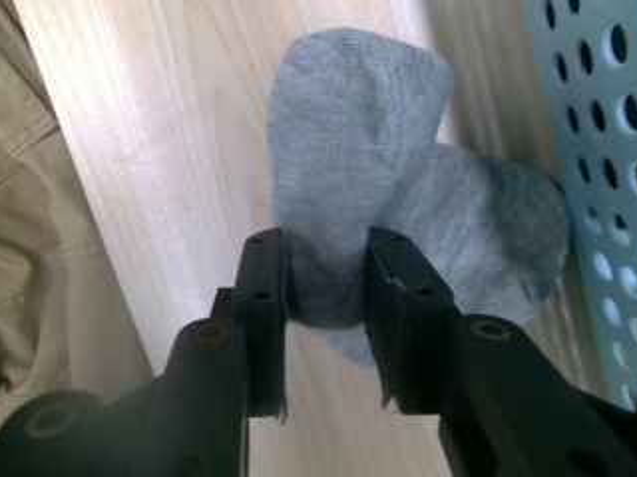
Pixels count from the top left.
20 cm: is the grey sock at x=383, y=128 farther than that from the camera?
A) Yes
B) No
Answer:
B)
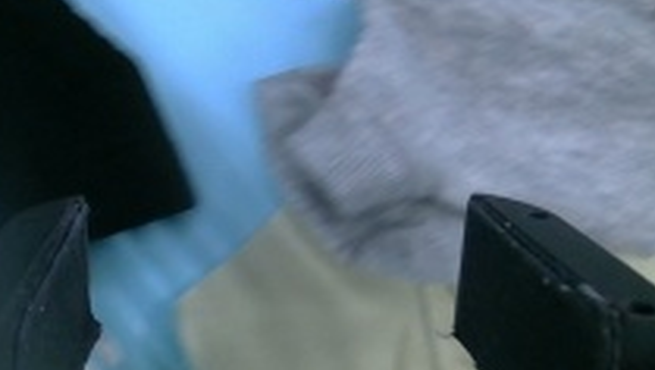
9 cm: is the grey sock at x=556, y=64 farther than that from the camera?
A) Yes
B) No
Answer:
A)
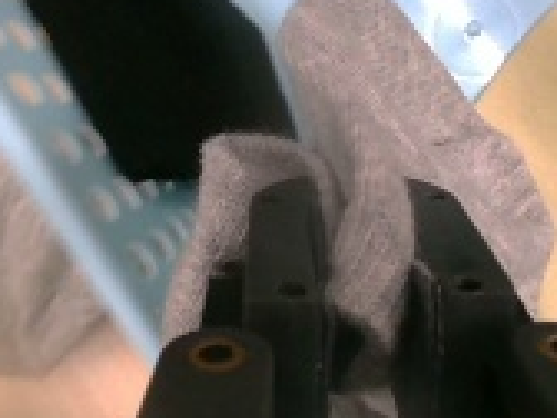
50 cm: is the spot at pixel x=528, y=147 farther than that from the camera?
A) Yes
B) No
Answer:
B)
